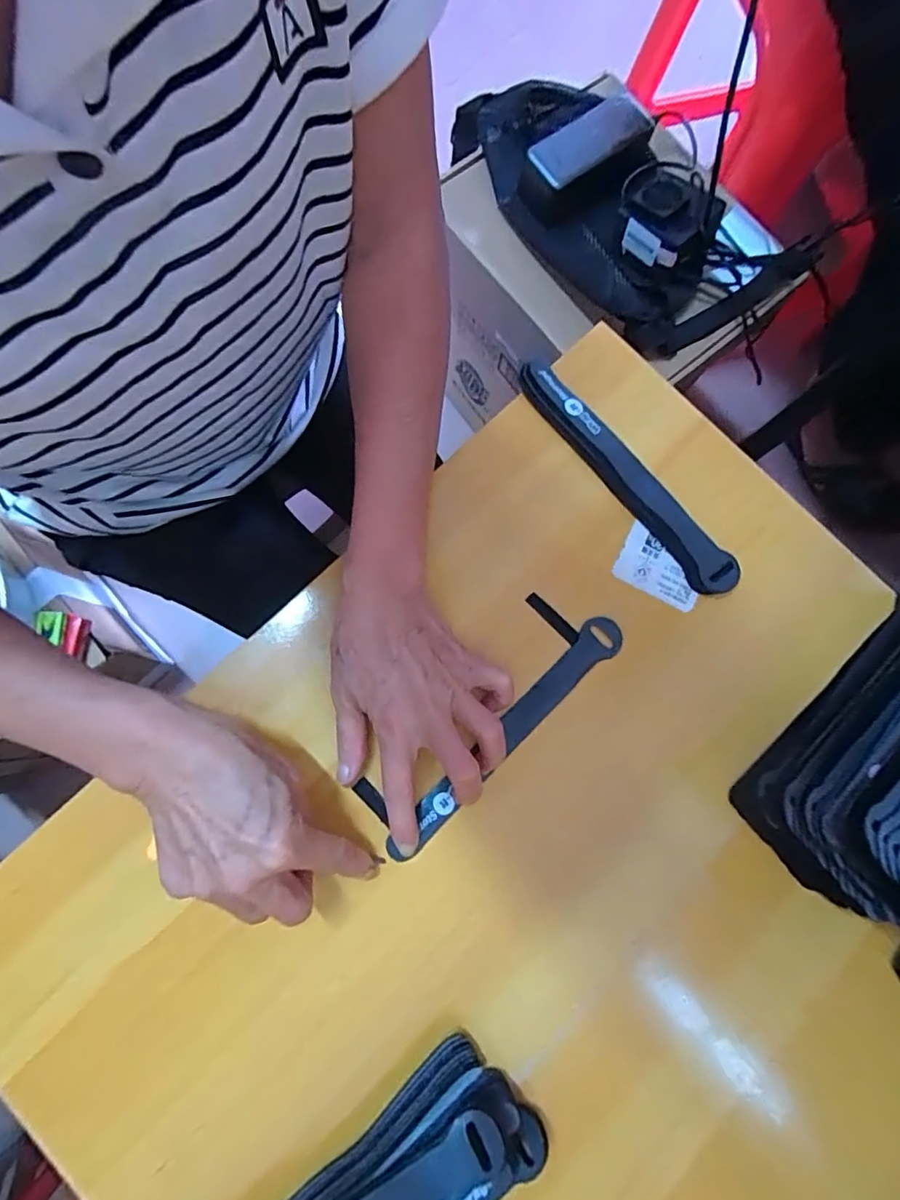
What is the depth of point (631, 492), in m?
0.360
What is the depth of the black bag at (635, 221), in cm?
55.8
